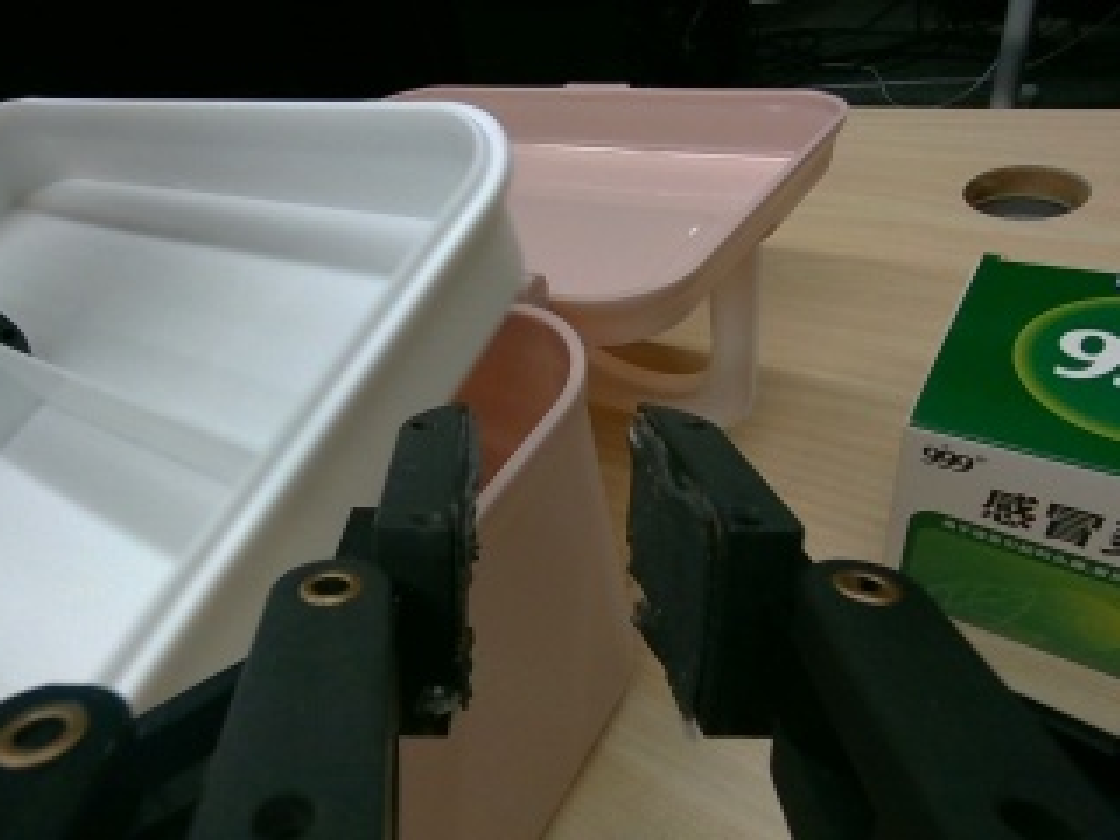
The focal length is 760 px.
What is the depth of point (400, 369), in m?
0.130
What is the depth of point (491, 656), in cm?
15.4
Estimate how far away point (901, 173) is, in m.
0.394
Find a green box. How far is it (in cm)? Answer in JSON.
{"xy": [1062, 495], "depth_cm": 17.4}
